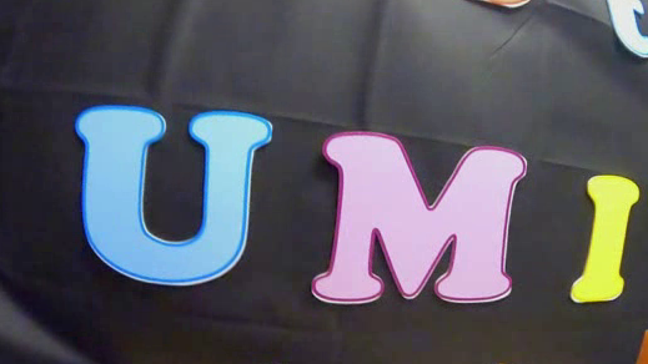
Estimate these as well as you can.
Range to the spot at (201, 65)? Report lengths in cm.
65

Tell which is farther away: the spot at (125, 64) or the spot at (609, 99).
spot at (609, 99)

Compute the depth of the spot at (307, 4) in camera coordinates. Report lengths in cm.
67

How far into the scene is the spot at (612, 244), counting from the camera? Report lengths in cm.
71

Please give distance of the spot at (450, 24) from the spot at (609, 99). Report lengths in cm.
43

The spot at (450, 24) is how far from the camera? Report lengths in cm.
70

